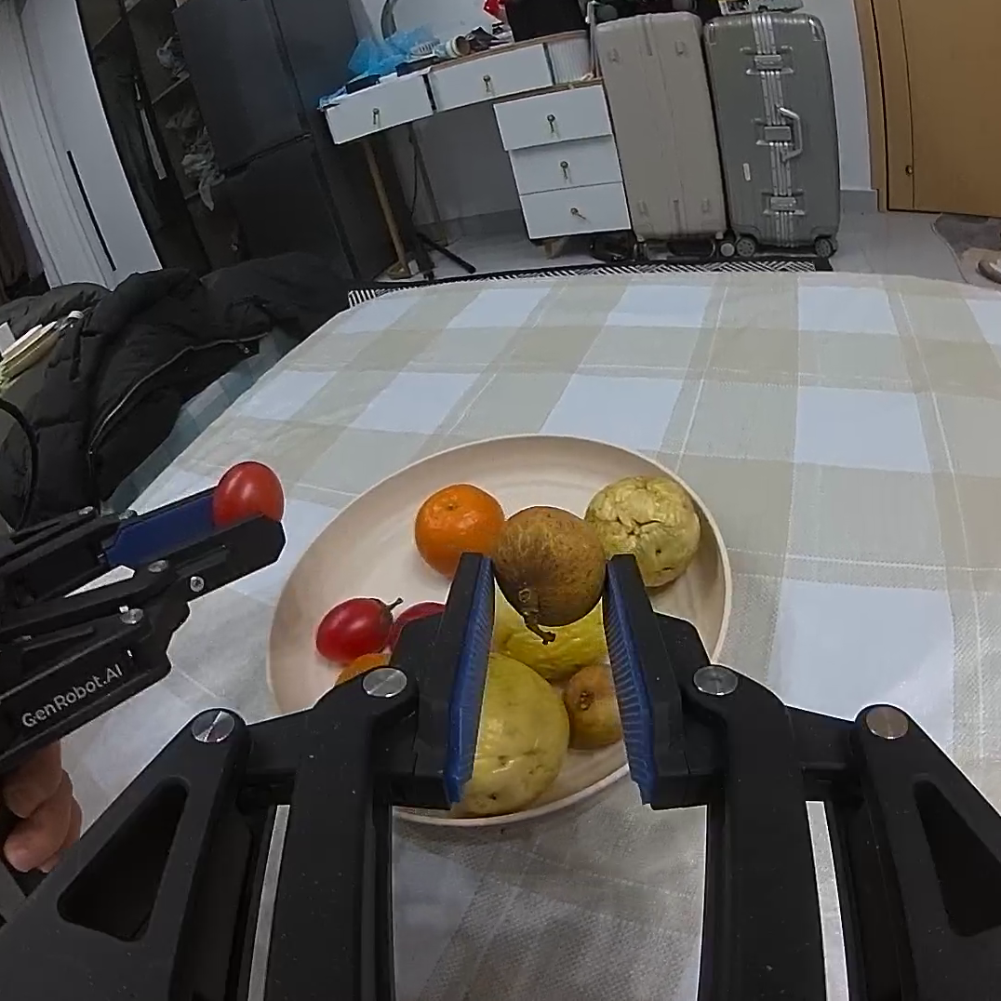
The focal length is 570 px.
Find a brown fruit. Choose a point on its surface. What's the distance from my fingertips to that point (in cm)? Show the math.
Where the fingertips would meet: pixel (549, 592), depth ≈ 12.9 cm
Brown fruit: pixel (547, 553), depth ≈ 11.9 cm
Forward = object depth − fingertip depth = 11.9 − 12.9 = -1.0 cm
Right of the fingertips ≈ -0.1 cm
Down from the fingertips ≈ -1.1 cm
Straight-line distance = √(forward² + right² + down²) = √((-1.0)² + (-0.1)² + (-1.1)²) = 1.5 cm
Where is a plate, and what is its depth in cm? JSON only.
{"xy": [367, 549], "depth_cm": 28.8}
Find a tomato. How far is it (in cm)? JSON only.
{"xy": [247, 490], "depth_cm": 20.0}
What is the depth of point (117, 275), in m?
2.62
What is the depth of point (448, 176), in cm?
216.5
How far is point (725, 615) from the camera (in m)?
0.19
